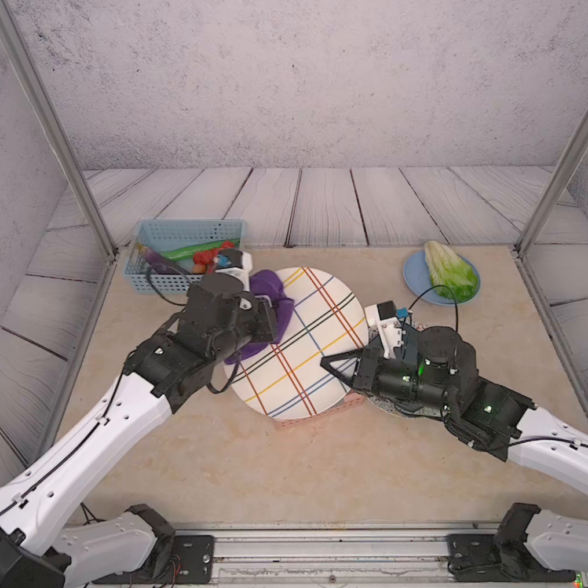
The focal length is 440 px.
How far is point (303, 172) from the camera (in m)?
1.096
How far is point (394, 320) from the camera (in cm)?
66.4
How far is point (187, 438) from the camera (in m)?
0.889
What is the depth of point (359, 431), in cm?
89.9
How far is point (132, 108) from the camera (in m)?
0.967
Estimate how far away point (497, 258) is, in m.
1.224
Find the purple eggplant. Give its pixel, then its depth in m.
(159, 263), 1.173 m
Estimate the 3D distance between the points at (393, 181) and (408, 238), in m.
0.214
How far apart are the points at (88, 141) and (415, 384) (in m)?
0.901
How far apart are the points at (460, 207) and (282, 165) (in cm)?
49.2
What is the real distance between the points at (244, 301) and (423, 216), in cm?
79.8
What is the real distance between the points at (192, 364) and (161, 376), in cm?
3.6
